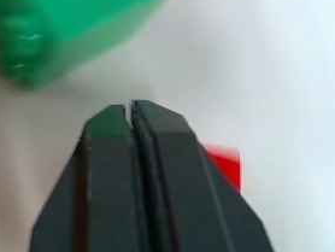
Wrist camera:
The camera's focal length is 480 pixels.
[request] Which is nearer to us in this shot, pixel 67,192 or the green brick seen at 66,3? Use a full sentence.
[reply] Of pixel 67,192 and the green brick seen at 66,3, the shallower in depth is pixel 67,192.
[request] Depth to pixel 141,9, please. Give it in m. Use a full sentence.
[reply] From the viewpoint of this photo, pixel 141,9 is 0.109 metres away.
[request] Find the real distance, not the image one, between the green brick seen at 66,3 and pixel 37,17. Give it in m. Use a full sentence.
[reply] The 3D distance between the green brick seen at 66,3 and pixel 37,17 comes to 0.008 metres.
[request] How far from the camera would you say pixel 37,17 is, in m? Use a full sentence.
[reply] The range from the camera to pixel 37,17 is 0.101 metres.
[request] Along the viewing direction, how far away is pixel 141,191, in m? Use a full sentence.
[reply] The photo places pixel 141,191 at a depth of 0.070 metres.
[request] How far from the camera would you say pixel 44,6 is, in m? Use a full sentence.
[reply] By my estimate, pixel 44,6 is 0.091 metres from the camera.
